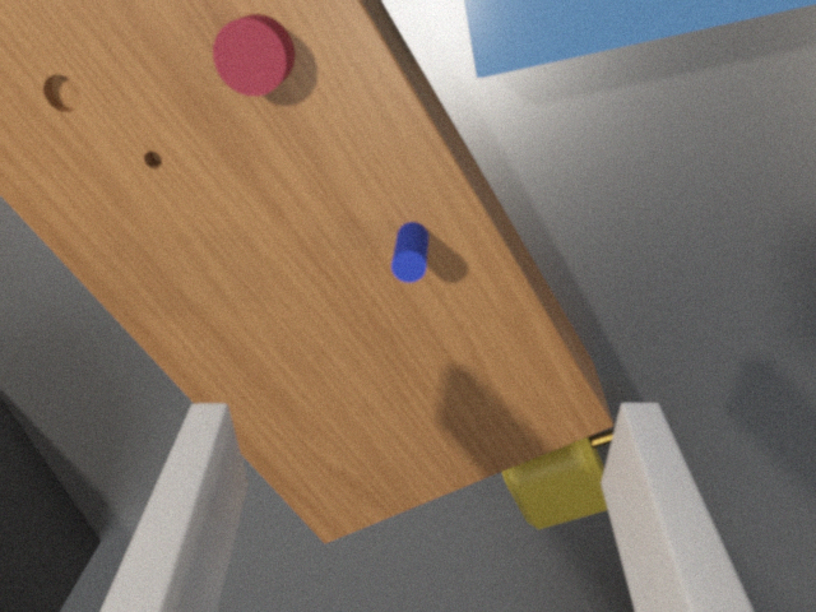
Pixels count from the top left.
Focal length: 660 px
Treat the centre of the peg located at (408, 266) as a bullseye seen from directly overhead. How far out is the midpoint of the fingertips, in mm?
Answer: ~11 mm
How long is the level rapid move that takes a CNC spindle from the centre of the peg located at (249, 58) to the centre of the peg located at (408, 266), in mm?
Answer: ~56 mm
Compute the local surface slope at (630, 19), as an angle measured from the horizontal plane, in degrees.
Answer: ~0 deg
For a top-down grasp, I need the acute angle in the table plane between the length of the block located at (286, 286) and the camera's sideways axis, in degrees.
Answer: ~58 deg
